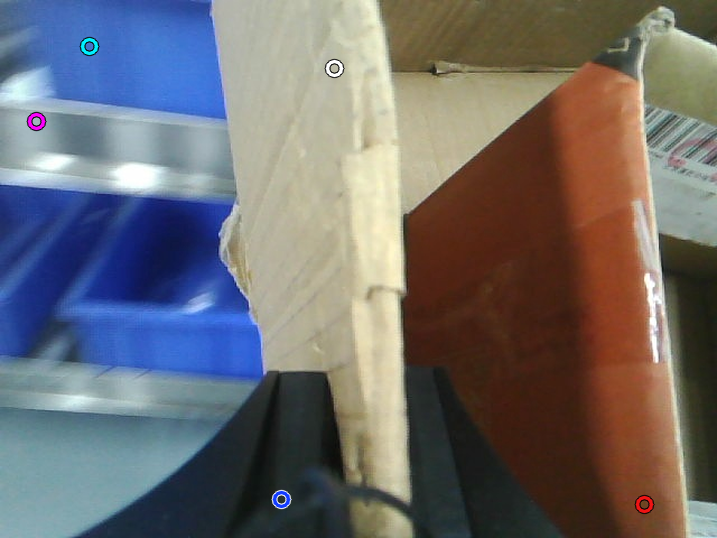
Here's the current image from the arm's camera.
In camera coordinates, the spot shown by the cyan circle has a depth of 24 inches.
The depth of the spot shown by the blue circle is 3 inches.
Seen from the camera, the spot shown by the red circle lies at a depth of 5 inches.
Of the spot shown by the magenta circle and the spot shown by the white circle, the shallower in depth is the spot shown by the white circle.
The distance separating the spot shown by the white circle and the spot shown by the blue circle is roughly 3 inches.
